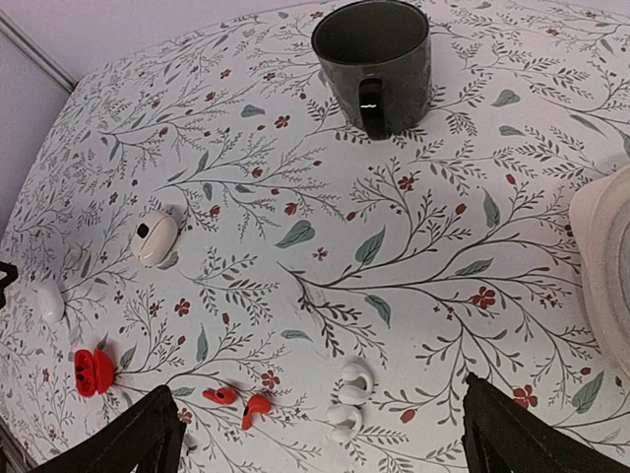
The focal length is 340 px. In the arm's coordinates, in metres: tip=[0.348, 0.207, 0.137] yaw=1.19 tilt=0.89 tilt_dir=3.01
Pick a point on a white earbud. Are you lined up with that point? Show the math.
White earbud: pixel (346, 418)
Where the gripper would land if lowered vertically: (376, 386)
Gap right in the image ≈ -0.019 m
Gap up in the image ≈ -0.020 m
Image right, in the arm's axes = (cos(yaw), sin(yaw)) = (cos(1.19), sin(1.19)) = (0.372, 0.928)
Image up, in the arm's axes = (-sin(yaw), cos(yaw)) = (-0.928, 0.372)
Move = gap right * image right + gap up * image up = -0.019 * (0.372, 0.928) + (-0.020) * (-0.928, 0.372) = (0.011, -0.025) m
New position = tip + move = (0.348, 0.207) + (0.011, -0.025) = (0.359, 0.182) m
Length of the move = sqrt(0.011^2 + (-0.025)^2) = 0.027 m
Lined up (within 0.02 m)? 0.027 >= 0.02, so no
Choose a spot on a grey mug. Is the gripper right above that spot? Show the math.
Grey mug: pixel (372, 43)
Where the gripper would land if lowered vertically: (376, 386)
Gap right in the image ≈ 0.031 m
Gap up in the image ≈ 0.266 m
Image right, in the arm's axes = (cos(yaw), sin(yaw)) = (cos(1.19), sin(1.19)) = (0.372, 0.928)
Image up, in the arm's axes = (-sin(yaw), cos(yaw)) = (-0.928, 0.372)
Move = gap right * image right + gap up * image up = 0.031 * (0.372, 0.928) + 0.266 * (-0.928, 0.372) = (-0.235, 0.128) m
New position = tip + move = (0.348, 0.207) + (-0.235, 0.128) = (0.113, 0.335) m
Length of the move = sqrt((-0.235)^2 + 0.128^2) = 0.268 m
Lined up (within 0.02 m)? 0.268 >= 0.02, so no
